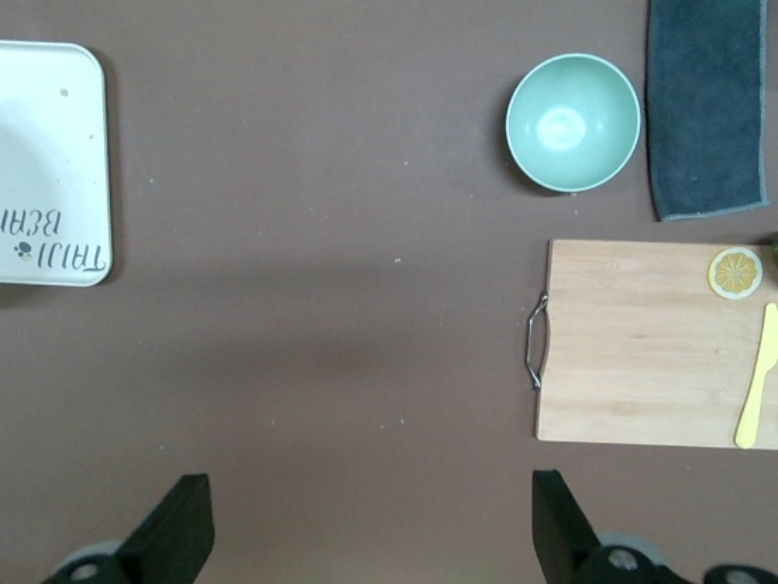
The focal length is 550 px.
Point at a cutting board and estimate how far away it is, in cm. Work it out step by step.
Position in the image: (649, 356)
Opposite edges: (685, 444), (694, 244)
Span in pixels = sqrt((694 - 685)**2 + (444 - 244)**2) = 200 px
True span ~ 23.6 cm
Depth = focal length * true span / span in pixels = 550 * 23.6 / 200 = 64.9 cm
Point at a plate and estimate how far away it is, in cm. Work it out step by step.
Position in the image: (31, 137)
Opposite edges: (33, 43), (33, 284)
Span in pixels = 284 - 43 = 241 px
True span ~ 26.6 cm
Depth = focal length * true span / span in pixels = 550 * 26.6 / 241 = 60.7 cm
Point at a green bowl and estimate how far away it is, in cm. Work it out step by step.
Position in the image: (572, 116)
Opposite edges: (573, 54), (573, 191)
Span in pixels = 191 - 54 = 137 px
True span ~ 13.3 cm
Depth = focal length * true span / span in pixels = 550 * 13.3 / 137 = 53.4 cm
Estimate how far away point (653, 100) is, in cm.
57.6
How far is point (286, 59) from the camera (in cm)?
58.2
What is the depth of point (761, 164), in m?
0.59
